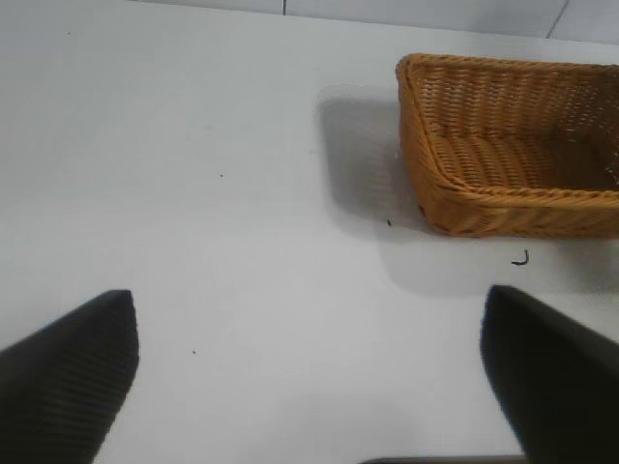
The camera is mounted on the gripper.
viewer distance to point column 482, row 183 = 0.499m
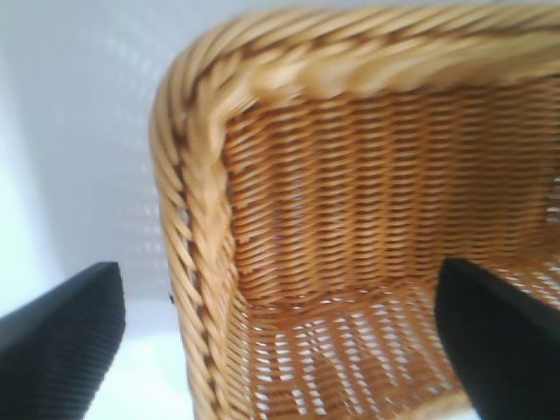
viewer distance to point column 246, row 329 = 0.246m
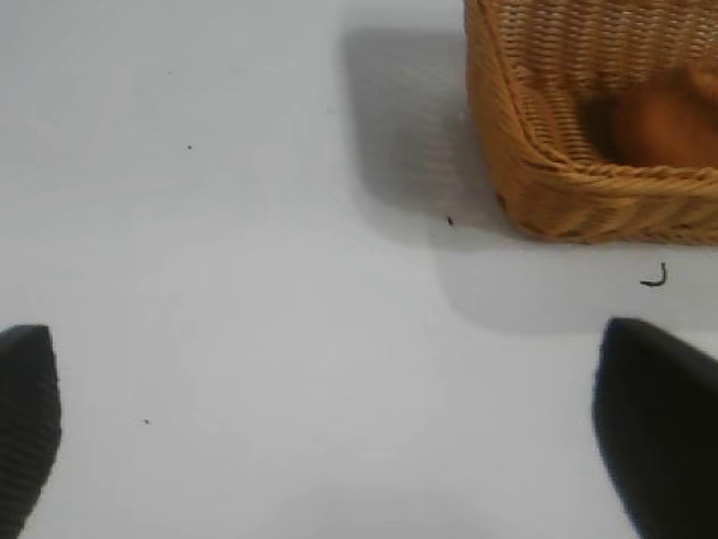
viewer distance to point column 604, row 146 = 0.512m
